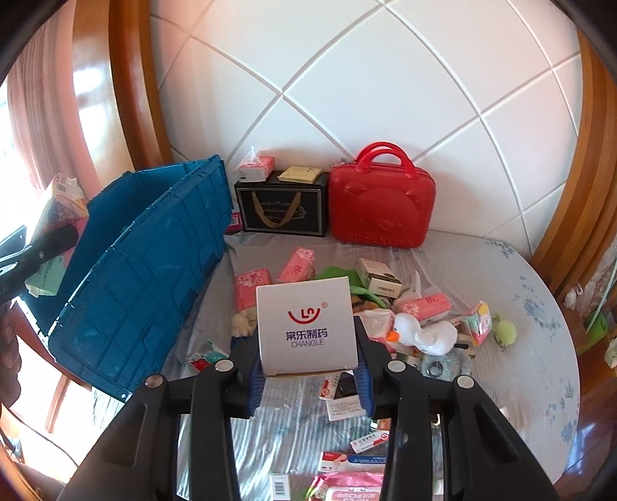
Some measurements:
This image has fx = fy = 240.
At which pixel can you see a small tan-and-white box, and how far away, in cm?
(380,279), 48.9 centimeters

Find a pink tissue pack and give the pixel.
(256,167)

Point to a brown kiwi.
No brown kiwi in this image

